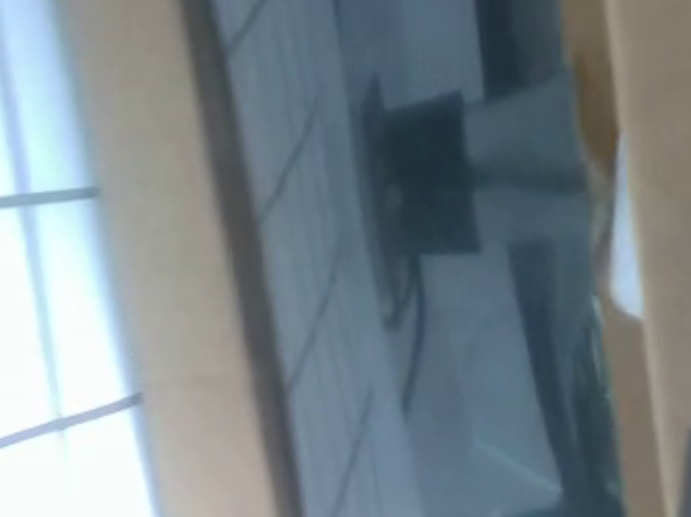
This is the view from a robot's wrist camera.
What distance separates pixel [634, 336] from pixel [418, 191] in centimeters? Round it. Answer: 5
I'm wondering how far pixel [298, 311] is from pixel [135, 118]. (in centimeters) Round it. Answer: 6
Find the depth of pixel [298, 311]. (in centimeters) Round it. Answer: 26
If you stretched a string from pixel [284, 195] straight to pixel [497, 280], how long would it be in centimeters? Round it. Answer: 5
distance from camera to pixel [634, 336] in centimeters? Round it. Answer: 24
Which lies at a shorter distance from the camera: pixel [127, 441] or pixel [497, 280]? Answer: pixel [497, 280]
